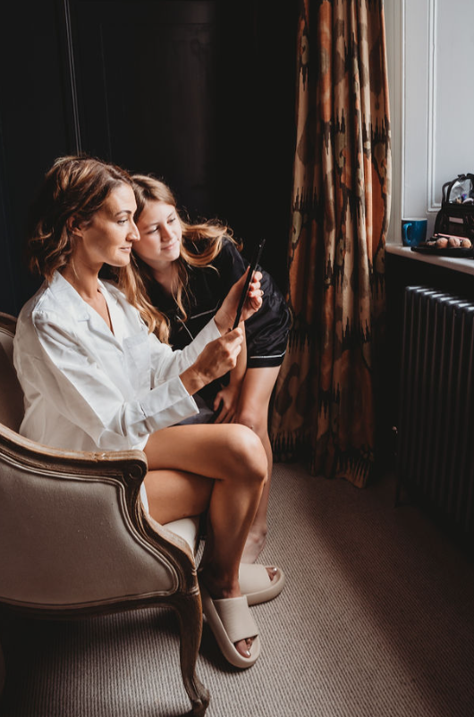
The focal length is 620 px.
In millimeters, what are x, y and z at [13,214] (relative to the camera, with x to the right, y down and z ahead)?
(-886, -573, 2466)

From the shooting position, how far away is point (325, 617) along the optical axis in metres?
1.71

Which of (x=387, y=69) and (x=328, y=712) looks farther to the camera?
(x=387, y=69)

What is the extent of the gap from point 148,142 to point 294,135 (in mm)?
578

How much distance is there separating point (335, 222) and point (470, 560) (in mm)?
1228

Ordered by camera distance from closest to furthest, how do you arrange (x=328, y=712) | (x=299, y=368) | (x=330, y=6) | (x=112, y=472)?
(x=112, y=472) → (x=328, y=712) → (x=330, y=6) → (x=299, y=368)

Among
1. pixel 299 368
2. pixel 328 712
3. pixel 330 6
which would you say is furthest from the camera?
pixel 299 368

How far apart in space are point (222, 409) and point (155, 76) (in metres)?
1.33

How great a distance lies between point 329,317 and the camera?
2.31m

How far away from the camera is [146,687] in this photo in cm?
150

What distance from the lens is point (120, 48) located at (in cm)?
234

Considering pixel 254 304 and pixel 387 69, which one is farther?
pixel 387 69

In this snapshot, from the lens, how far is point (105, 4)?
2298mm

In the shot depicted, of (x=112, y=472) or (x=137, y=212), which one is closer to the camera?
(x=112, y=472)

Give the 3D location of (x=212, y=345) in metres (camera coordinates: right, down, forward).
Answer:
(-0.06, -0.03, 1.40)

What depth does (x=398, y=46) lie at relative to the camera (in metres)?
2.19

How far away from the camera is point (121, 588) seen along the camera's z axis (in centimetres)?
129

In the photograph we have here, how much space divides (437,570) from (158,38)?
211 centimetres

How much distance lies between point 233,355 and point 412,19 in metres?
1.52

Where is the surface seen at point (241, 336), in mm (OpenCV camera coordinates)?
(9, -48, 1368)

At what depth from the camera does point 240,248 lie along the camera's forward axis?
213 centimetres

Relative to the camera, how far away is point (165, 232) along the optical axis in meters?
1.79

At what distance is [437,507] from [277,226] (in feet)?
4.22
